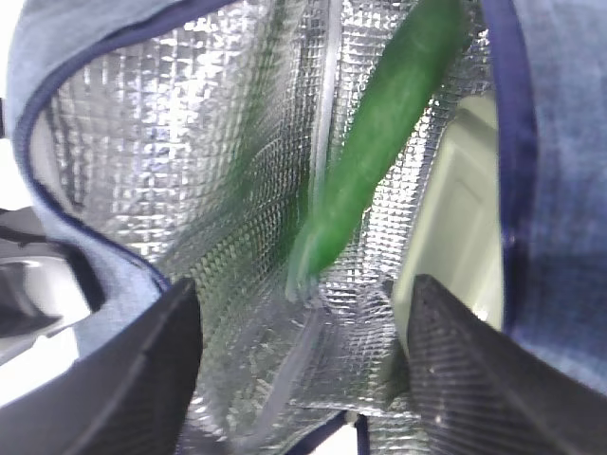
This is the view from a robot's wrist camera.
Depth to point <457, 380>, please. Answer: About 0.090 metres from the camera.
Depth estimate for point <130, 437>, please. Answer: Approximately 0.076 metres.
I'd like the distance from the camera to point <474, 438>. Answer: The camera is 0.081 metres from point <474, 438>.
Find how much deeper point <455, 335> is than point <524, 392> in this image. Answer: Close to 0.020 metres.
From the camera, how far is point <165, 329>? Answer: The depth is 0.094 metres.
